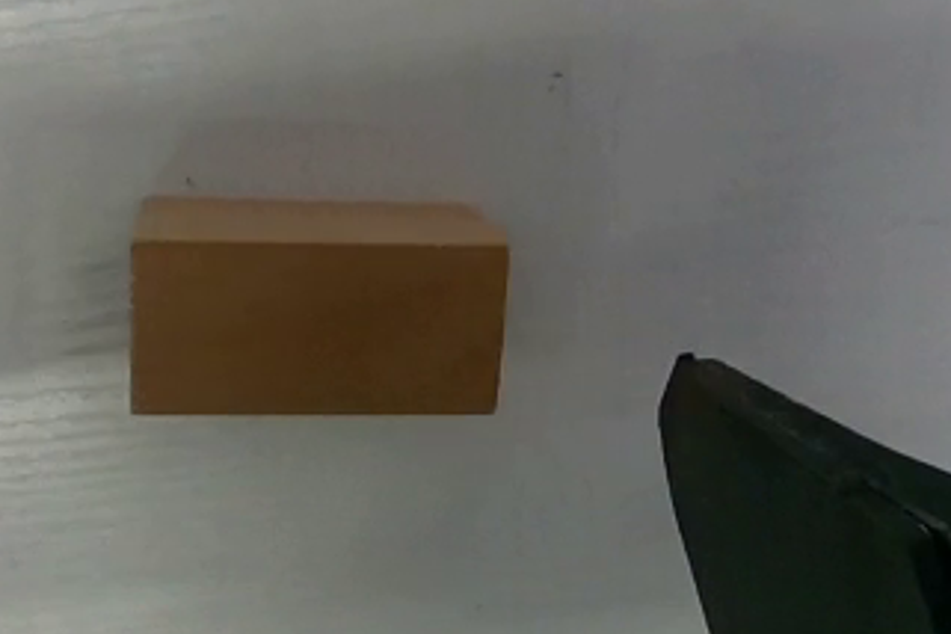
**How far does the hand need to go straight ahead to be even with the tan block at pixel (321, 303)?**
~10 mm.

